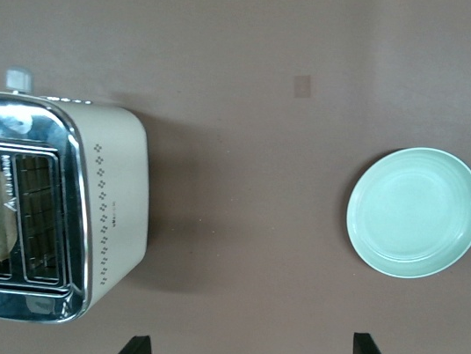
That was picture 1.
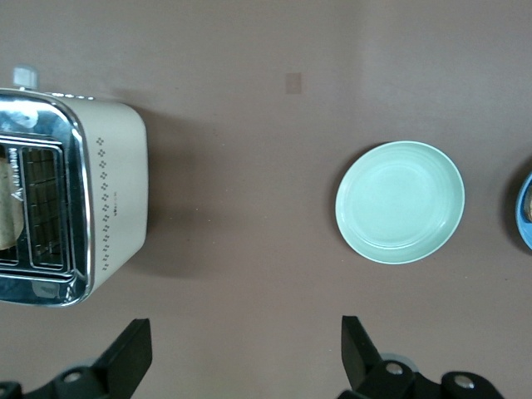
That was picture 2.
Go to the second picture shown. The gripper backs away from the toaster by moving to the right.
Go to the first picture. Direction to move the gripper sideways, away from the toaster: right.
